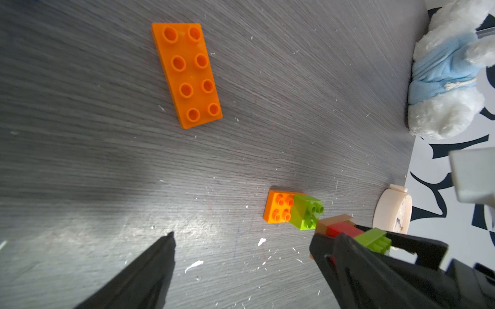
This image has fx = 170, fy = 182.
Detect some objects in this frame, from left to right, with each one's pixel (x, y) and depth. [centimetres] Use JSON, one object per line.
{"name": "orange toy brick", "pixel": [183, 53], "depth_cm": 11.6}
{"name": "orange toy brick", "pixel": [279, 204], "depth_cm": 18.5}
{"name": "green toy brick", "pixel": [306, 211], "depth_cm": 19.0}
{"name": "green toy brick", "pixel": [374, 239], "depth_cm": 13.5}

